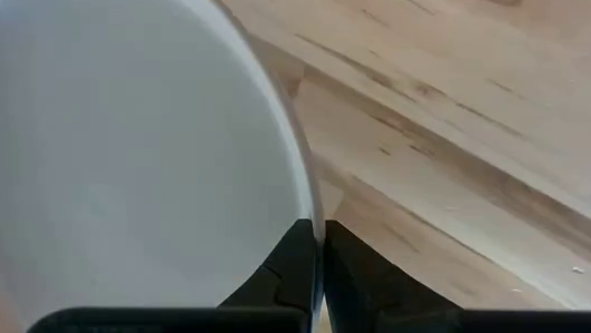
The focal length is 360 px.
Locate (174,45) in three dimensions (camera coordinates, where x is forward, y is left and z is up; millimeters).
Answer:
(116, 39, 39)

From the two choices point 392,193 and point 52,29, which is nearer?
point 52,29

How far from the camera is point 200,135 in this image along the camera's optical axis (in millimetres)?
120

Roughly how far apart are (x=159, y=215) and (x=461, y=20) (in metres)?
0.141

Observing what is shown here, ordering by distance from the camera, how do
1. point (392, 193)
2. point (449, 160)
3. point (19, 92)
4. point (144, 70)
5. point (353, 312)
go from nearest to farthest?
point (353, 312) < point (144, 70) < point (19, 92) < point (449, 160) < point (392, 193)

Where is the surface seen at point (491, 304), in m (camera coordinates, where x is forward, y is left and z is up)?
(0.192, -0.105, -0.074)

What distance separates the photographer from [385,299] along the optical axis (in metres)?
0.062

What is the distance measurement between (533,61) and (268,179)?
4.44 inches

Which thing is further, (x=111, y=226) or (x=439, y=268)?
(x=439, y=268)

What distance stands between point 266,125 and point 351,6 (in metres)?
0.089

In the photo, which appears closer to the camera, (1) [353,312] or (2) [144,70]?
(1) [353,312]

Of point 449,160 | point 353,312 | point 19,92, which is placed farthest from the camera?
point 449,160

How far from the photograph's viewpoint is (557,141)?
0.147 meters

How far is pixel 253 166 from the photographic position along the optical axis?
11.6cm

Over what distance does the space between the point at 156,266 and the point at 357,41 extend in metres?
0.133

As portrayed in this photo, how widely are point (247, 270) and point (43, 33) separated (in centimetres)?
11.6

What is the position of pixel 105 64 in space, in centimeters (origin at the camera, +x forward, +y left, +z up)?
(12.7, 6.8, 3.7)

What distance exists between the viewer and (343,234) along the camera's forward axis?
9.3 cm

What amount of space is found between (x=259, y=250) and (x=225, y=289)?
0.021 metres

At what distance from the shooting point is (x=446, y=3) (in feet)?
0.483

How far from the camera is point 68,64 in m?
0.133

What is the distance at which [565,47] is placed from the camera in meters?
0.133

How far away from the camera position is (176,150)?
125mm
